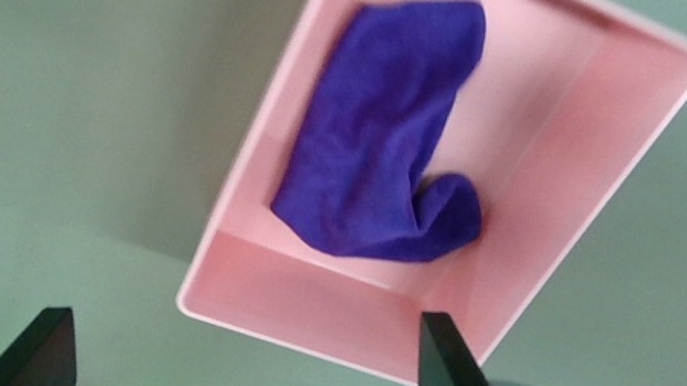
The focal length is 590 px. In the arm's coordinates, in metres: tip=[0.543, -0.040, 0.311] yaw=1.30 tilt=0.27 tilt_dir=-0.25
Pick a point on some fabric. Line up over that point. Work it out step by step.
Fabric: pixel (351, 198)
Going straight down, the gripper lands at: (270, 33)
Error right in the picture ≈ 0.063 m
Error up in the picture ≈ -0.131 m
Picture right, in the arm's axes = (cos(yaw), sin(yaw)) = (cos(1.30), sin(1.30)) = (0.267, 0.964)
Picture up, in the arm's axes = (-sin(yaw), cos(yaw)) = (-0.964, 0.267)
Move = error right × picture right + error up × picture up = 0.063 × (0.267, 0.964) + (-0.131) × (-0.964, 0.267) = (0.143, 0.026) m
Target = tip + move = (0.543, -0.040) + (0.143, 0.026) = (0.686, -0.014) m
Length of the move = √(0.143² + 0.026²) = 0.145 m
Lined up already (within 0.02 m)? 0.145 ≥ 0.02, so no
